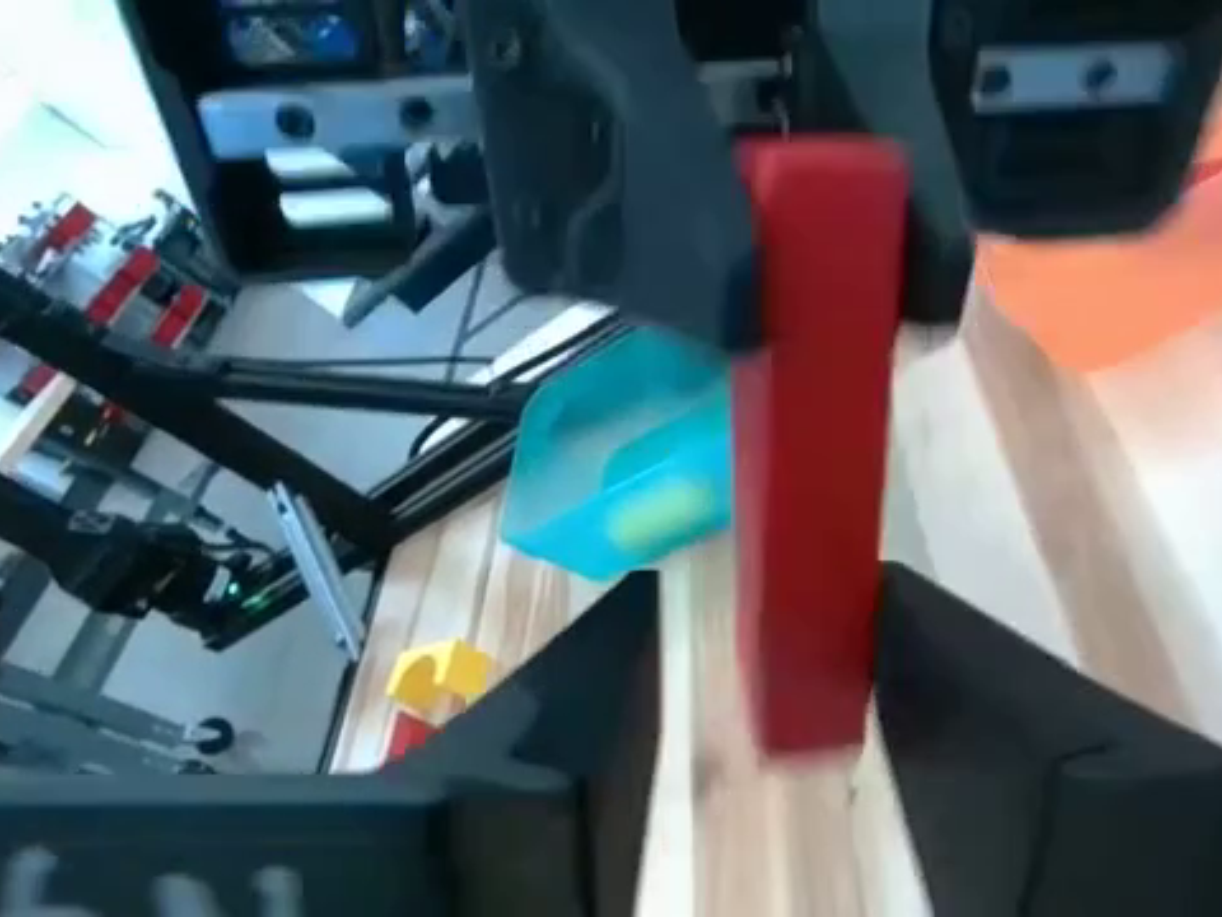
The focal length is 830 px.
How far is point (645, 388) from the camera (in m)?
0.534
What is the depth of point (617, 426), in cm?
54.8
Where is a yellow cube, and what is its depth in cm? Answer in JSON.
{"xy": [441, 671], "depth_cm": 50.0}
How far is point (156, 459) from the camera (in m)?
3.363
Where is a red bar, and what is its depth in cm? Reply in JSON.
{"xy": [826, 182], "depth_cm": 7.9}
